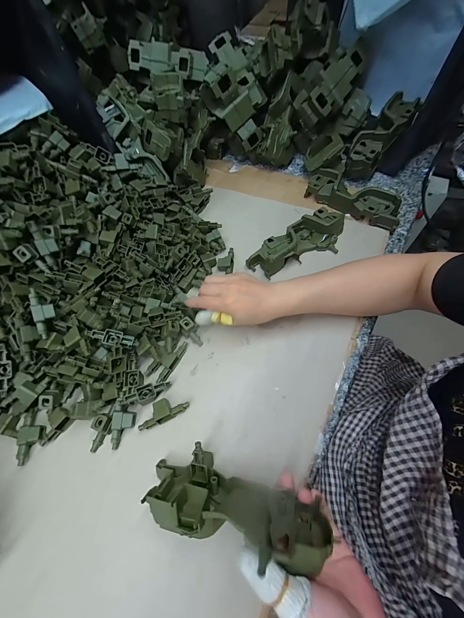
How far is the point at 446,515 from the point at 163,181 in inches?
22.88

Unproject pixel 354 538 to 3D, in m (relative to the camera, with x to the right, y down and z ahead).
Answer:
(0.177, 0.332, 0.378)

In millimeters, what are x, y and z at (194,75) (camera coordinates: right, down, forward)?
(-83, -511, 572)

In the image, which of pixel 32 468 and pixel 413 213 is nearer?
pixel 32 468

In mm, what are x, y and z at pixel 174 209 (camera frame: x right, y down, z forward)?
(-108, -187, 494)

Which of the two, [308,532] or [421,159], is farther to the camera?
[421,159]

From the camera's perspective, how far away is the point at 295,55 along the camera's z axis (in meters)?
0.52

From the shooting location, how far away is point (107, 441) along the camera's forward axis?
343 millimetres

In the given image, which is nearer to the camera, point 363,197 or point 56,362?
point 56,362

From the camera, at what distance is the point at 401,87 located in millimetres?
588

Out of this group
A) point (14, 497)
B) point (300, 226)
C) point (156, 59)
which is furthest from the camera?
point (156, 59)

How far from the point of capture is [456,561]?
18.8 cm

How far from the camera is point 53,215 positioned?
1.219 feet

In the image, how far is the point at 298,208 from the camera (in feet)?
1.71

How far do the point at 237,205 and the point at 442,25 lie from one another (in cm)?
48.4

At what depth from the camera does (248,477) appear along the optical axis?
0.31 meters

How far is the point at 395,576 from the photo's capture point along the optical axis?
12.98 inches

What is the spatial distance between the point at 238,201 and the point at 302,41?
0.30 metres

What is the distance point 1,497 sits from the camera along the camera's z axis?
32.4 cm

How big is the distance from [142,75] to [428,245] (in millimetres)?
1169

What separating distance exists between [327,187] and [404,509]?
20.40 inches

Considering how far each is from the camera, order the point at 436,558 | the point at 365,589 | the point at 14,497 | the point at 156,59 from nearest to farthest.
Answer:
the point at 436,558 < the point at 365,589 < the point at 14,497 < the point at 156,59

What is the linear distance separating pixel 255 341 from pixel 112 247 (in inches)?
10.48
